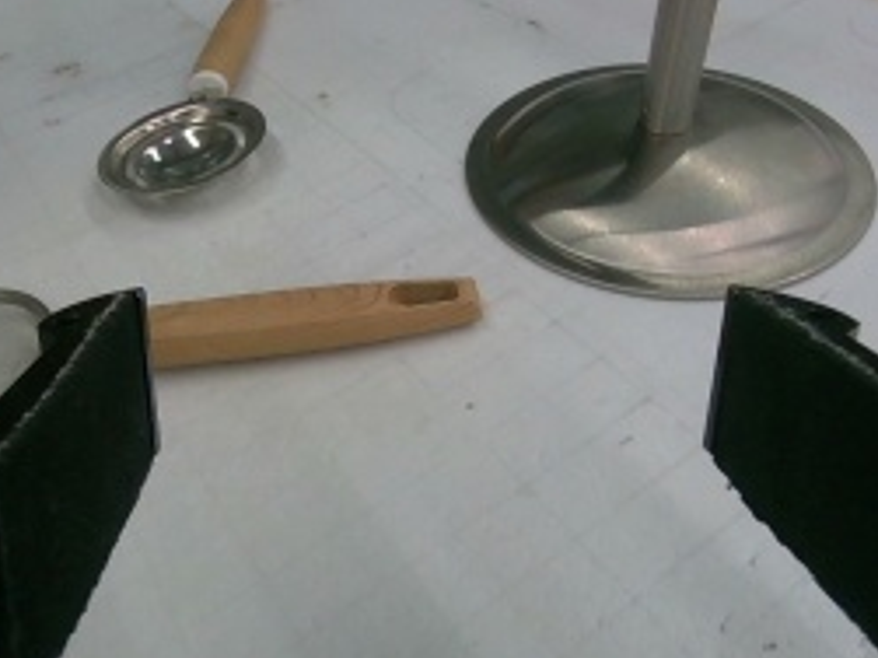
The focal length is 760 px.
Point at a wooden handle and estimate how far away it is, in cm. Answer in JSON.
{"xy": [306, 320], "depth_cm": 23.7}
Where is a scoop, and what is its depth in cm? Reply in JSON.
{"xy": [187, 141], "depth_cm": 33.0}
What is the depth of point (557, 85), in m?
0.338
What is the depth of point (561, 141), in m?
0.305
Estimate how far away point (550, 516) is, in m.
0.195
